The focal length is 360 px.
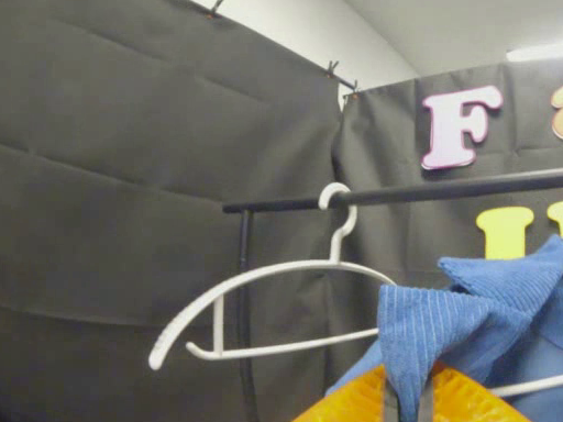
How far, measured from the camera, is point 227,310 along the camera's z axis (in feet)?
3.353

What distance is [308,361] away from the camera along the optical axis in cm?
110.2

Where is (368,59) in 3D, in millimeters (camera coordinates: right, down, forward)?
(516, -1118, 2042)

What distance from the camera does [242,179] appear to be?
112.6 centimetres

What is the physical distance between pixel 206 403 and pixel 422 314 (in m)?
1.048

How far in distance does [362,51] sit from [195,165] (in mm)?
1576

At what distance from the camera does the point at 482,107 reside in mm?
963

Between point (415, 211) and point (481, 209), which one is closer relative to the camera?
point (481, 209)

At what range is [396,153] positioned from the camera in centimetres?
115.6

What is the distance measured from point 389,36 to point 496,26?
0.839 m

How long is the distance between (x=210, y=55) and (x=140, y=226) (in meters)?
0.681

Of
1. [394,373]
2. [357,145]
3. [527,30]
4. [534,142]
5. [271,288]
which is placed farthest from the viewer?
[527,30]

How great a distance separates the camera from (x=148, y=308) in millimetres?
892

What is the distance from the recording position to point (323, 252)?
1.199m

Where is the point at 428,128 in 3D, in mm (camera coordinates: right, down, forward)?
(497, -327, 1101)

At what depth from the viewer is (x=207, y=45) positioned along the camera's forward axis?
1.098 meters

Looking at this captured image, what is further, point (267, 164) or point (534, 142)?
point (267, 164)

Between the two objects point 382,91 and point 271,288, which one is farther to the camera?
point 382,91

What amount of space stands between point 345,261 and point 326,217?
7.50 inches

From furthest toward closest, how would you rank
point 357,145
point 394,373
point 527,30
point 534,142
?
1. point 527,30
2. point 357,145
3. point 534,142
4. point 394,373

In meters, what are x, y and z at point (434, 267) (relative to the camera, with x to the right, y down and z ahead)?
(0.441, 0.199, 0.952)

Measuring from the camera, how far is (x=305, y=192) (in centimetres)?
125.1

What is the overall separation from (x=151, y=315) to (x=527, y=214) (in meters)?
1.084
